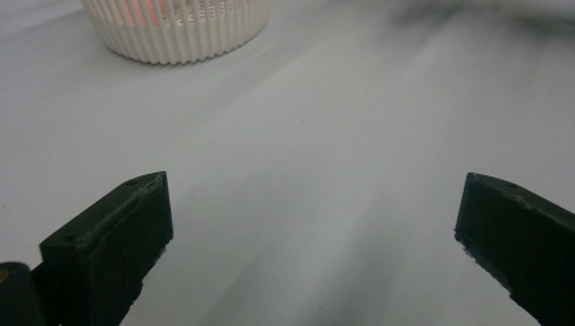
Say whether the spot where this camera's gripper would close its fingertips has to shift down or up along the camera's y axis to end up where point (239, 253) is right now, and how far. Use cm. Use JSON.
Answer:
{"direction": "down", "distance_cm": 3.5}

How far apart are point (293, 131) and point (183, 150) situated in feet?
0.23

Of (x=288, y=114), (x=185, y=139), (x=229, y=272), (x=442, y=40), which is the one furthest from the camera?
(x=442, y=40)

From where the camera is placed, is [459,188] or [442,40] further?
[442,40]

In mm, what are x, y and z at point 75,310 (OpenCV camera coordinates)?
(-39, 27, 54)

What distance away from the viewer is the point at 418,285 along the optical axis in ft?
0.44

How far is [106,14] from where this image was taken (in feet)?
0.64

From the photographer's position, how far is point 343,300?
12.7 centimetres

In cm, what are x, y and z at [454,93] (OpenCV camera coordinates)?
(13.1, -5.5, 22.9)

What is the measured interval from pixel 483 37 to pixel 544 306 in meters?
0.31

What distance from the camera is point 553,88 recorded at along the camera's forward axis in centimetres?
24.1

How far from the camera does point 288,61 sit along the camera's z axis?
242mm

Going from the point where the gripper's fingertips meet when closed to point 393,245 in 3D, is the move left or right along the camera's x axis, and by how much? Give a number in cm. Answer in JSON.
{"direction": "right", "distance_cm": 4.3}

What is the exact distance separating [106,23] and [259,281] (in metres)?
0.20

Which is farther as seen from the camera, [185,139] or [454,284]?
[185,139]

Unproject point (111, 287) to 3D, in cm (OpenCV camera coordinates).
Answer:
(-3.6, 2.5, 5.9)

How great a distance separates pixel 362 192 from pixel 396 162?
0.110 feet

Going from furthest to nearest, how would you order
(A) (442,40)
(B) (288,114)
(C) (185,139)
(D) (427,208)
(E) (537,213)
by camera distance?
(A) (442,40), (B) (288,114), (C) (185,139), (D) (427,208), (E) (537,213)

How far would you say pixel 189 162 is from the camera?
0.555 feet

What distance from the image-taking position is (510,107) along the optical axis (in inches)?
8.70

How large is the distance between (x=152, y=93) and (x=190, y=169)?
76 mm

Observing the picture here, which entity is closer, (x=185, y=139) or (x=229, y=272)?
(x=229, y=272)

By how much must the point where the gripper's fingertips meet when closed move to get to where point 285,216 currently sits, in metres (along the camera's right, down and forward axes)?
(-0.011, 0.020, 0.038)

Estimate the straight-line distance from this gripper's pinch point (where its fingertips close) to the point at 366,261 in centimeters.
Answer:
5.4

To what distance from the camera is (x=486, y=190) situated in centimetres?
8.0

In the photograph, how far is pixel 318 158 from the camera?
17.8cm

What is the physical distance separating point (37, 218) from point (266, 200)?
111mm
